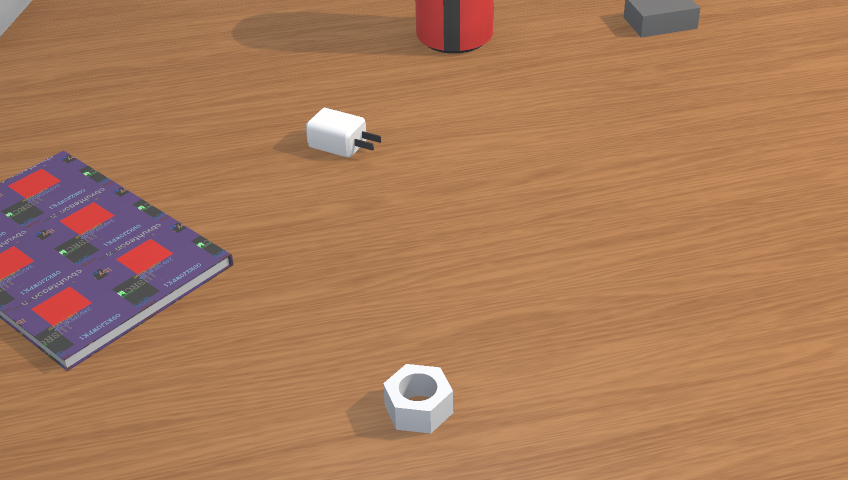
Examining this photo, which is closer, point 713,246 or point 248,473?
point 248,473

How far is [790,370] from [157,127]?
567 millimetres

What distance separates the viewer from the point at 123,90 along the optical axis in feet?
3.470

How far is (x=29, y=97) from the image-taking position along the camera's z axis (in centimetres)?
105.2

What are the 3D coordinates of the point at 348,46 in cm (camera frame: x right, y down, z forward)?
(-7.3, -18.7, 111.2)

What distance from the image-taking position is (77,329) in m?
0.787

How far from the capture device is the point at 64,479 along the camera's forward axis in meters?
0.698

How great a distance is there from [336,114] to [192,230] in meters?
0.170

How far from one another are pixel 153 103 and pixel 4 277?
0.261m

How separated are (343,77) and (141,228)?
0.276 m

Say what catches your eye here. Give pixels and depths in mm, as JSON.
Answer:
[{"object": "block", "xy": [661, 16], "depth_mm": 1103}, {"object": "nut", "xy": [423, 410], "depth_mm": 707}]

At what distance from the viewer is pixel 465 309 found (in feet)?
2.657

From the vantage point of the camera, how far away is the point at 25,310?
0.804 metres

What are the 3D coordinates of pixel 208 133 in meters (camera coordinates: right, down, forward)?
(-0.187, -0.092, 0.997)

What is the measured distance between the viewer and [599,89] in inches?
40.87

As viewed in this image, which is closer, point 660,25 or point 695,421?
point 695,421

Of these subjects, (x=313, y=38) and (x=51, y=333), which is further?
(x=313, y=38)

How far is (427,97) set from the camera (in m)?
1.035
